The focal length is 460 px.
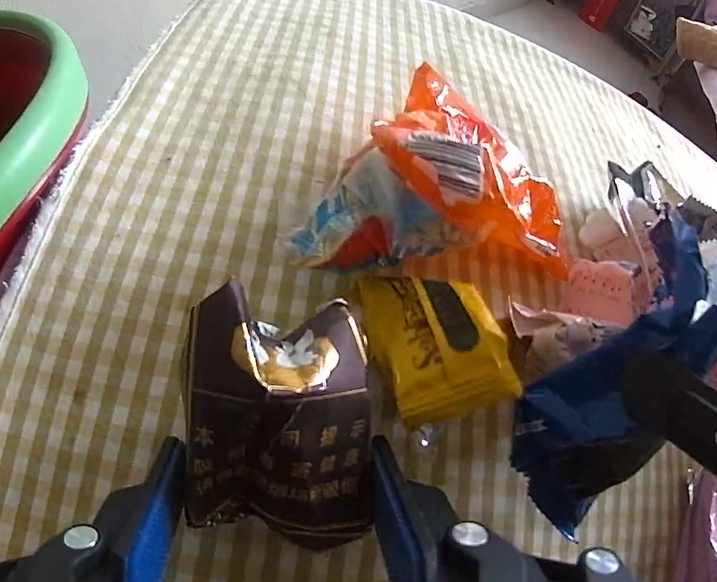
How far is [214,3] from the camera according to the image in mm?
251

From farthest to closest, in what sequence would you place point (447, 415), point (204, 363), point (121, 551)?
point (447, 415) → point (204, 363) → point (121, 551)

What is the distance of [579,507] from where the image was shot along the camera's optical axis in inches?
5.14

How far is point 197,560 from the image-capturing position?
0.113 metres

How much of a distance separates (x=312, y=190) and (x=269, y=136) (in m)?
0.036

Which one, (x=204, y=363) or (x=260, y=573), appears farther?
(x=260, y=573)

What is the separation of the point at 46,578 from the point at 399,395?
0.299ft

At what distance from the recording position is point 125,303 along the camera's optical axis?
0.145 meters

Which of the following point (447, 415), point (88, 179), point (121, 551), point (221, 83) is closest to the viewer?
point (121, 551)

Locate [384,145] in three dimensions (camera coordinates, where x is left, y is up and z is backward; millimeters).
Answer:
(-9, 43, -132)

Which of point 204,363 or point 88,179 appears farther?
point 88,179

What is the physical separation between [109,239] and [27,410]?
7.0 centimetres

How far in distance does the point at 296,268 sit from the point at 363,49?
0.167 meters

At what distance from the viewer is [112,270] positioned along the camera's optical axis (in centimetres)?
14.9

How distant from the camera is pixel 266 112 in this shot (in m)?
0.206

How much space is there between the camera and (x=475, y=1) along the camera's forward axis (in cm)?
121.2

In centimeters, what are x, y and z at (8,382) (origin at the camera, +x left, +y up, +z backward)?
(11.5, -2.9, -11.9)

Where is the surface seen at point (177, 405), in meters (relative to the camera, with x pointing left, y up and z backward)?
(0.056, -0.036, -0.134)

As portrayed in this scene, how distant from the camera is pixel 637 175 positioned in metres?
0.213

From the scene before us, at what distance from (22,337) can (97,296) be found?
0.031 meters

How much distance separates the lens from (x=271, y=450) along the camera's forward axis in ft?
0.295

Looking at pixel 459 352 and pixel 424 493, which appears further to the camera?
pixel 459 352

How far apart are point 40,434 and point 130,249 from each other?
0.075 m
